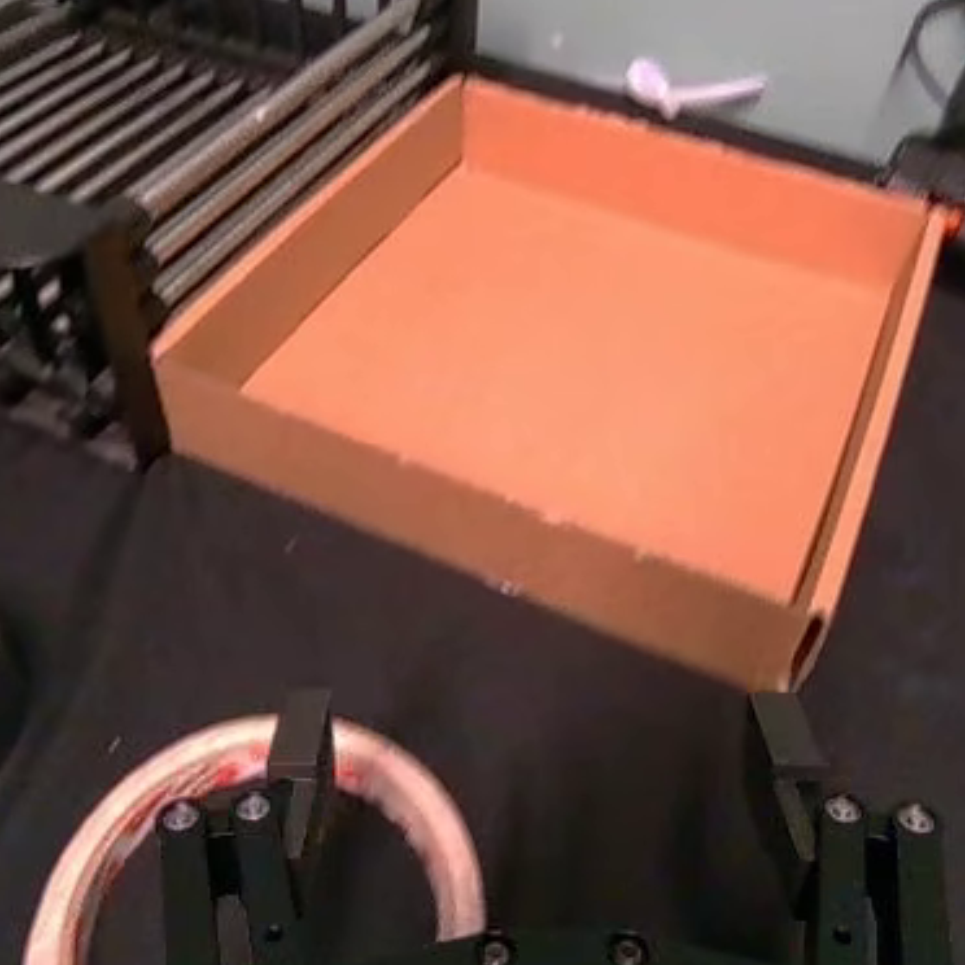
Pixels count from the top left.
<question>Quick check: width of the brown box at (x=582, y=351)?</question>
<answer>roughly 7.8 in</answer>
